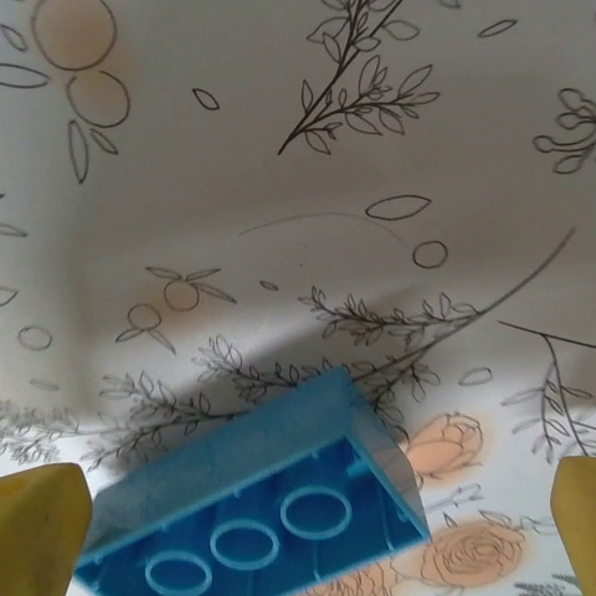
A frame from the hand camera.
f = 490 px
State the lateral offset of the blue lego with respect to the gripper tips. In cm, please. Count right as positive. -> -0.6
